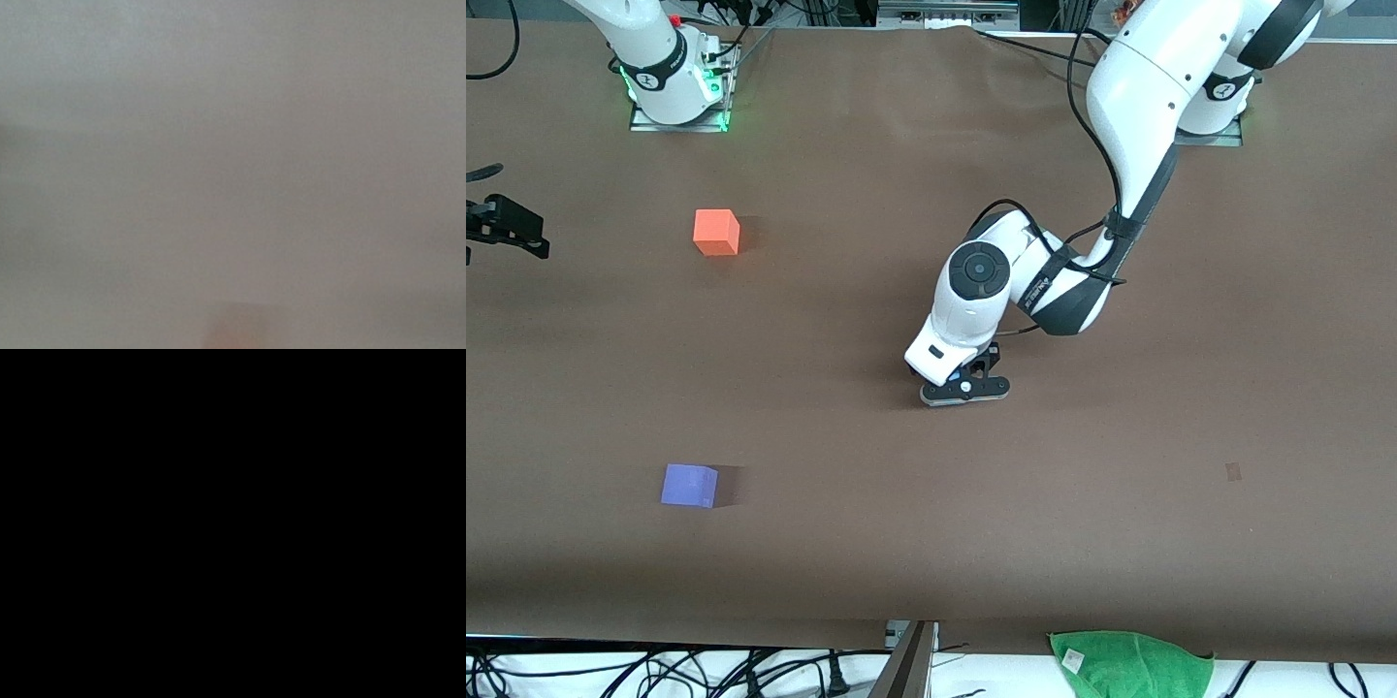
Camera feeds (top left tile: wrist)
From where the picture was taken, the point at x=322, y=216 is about 53.9 centimeters away.
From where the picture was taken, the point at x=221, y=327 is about 57.9 centimeters away.
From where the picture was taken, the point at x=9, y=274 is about 61.4 centimeters away.
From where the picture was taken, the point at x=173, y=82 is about 54.7 centimeters away.
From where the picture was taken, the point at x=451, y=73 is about 49.6 centimeters away.
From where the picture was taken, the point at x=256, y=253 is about 55.9 centimeters away.
